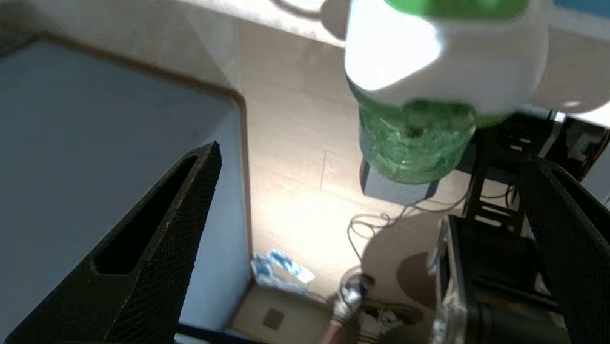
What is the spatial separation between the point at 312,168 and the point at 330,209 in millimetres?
209

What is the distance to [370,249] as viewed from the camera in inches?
63.80

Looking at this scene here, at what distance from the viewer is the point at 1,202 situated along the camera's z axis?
3.324 feet

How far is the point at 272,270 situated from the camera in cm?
203.7

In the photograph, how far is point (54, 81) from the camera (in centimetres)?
134.1

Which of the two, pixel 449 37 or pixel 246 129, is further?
pixel 246 129

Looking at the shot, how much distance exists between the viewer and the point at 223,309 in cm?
187.3

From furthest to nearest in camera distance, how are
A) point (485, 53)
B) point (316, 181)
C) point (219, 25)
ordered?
point (316, 181)
point (219, 25)
point (485, 53)

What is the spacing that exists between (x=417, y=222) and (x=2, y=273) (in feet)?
3.780

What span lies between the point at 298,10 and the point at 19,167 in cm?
112.9

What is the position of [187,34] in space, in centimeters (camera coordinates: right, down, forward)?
(-35.8, -42.2, 126.8)

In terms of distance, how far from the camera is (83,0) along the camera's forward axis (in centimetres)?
134.7

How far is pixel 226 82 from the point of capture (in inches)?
52.40

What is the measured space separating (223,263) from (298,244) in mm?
340

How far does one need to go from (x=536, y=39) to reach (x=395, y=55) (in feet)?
0.108

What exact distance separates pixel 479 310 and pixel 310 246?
143.1 cm

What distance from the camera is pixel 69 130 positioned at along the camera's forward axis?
1197 mm

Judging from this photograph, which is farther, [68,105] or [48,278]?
[68,105]

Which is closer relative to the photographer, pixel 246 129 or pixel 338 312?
pixel 246 129

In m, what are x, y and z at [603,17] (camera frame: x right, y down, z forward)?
(0.114, -0.059, 0.143)

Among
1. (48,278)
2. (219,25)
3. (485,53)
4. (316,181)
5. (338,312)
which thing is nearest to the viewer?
(485,53)

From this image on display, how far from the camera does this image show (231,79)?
4.315ft

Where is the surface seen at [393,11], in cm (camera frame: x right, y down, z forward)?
(2.1, -3.8, 9.3)
